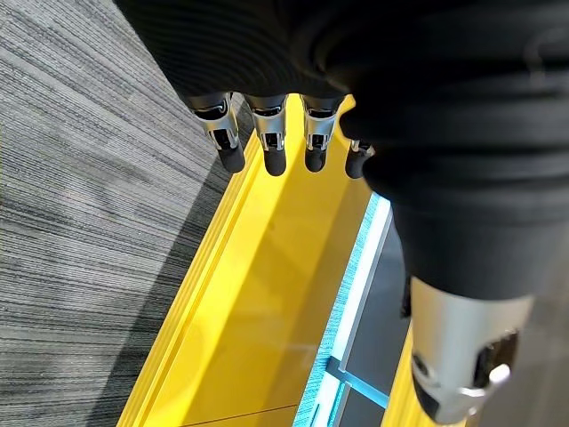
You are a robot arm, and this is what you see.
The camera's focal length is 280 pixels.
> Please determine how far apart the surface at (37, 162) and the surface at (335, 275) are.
Approx. 25.2 inches
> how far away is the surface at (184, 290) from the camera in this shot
Approx. 18.0 inches
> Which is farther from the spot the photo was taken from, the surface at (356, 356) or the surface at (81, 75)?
The surface at (356, 356)
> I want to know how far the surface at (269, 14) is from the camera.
Approx. 2.4 inches
